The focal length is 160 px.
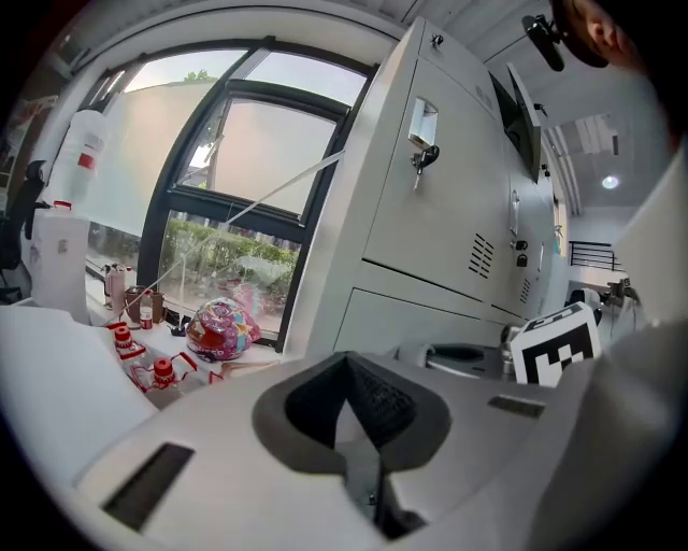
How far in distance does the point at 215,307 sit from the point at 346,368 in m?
0.74

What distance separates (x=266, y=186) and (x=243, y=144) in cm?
34.2

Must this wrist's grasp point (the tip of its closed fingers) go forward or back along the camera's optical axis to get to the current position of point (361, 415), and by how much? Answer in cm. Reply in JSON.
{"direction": "back", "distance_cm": 2.8}

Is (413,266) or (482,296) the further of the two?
(482,296)

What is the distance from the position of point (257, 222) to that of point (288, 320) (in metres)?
0.54

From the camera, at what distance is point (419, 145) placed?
164 millimetres

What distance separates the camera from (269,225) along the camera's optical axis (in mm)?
767

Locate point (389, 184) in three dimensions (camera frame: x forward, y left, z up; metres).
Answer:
(0.162, -0.048, 0.100)

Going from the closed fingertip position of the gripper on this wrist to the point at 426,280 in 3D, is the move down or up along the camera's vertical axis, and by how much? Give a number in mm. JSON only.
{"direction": "up", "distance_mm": 47}

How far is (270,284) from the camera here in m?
0.92

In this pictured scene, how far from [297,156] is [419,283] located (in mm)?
1017

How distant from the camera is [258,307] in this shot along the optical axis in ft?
3.06

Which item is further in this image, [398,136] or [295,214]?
[295,214]

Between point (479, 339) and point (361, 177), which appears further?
point (479, 339)

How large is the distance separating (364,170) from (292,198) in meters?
0.78

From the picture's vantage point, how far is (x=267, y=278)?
910mm

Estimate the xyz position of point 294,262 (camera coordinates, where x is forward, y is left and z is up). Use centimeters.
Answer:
(90.0, 29.8, 7.5)

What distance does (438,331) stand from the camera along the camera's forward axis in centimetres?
21.0

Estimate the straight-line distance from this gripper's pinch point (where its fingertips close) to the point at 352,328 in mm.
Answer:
62

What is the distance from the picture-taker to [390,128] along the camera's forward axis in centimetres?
15.3

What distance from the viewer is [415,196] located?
173 mm

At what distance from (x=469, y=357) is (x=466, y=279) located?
0.12 meters

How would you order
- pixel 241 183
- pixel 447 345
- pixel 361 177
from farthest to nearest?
pixel 241 183 → pixel 447 345 → pixel 361 177

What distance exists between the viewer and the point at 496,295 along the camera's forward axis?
0.819 feet

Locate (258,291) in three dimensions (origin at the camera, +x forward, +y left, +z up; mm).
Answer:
(919, 536, -98)

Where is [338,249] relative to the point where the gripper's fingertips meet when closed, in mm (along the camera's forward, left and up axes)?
(46, 16, 79)

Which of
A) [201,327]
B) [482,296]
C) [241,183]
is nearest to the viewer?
[482,296]
